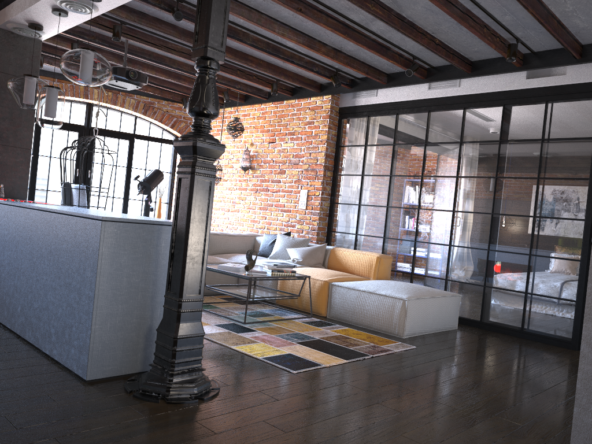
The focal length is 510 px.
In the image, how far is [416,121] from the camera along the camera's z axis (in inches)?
235

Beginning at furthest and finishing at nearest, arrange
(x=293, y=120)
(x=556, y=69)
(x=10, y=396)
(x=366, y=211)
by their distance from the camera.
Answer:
(x=293, y=120), (x=366, y=211), (x=556, y=69), (x=10, y=396)

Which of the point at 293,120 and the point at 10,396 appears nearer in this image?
the point at 10,396

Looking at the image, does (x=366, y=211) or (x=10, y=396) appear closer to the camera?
(x=10, y=396)

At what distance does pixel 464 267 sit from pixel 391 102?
2179mm

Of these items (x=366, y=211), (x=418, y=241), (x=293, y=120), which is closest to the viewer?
(x=418, y=241)

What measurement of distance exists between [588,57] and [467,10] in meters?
1.32

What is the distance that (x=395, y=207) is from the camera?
6.09 metres

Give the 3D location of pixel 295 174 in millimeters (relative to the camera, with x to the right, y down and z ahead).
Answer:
(-4, -688, 6997)

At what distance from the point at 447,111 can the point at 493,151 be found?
734 mm

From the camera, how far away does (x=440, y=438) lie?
2.33 m

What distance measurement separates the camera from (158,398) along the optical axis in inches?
96.2

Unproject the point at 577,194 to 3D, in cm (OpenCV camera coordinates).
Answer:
(260, -28, 473)

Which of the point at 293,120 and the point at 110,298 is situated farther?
the point at 293,120

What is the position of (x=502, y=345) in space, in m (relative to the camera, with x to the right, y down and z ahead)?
(1.83, 1.07, 4.55)

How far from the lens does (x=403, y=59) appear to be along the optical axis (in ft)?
17.3

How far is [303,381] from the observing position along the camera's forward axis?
296cm

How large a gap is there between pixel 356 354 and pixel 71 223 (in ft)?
6.84

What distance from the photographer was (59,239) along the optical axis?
2.90 m

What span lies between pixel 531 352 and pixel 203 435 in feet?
10.8

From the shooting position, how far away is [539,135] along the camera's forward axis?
5.00 metres

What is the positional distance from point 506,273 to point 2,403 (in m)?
4.48

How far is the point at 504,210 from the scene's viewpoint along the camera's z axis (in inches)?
204
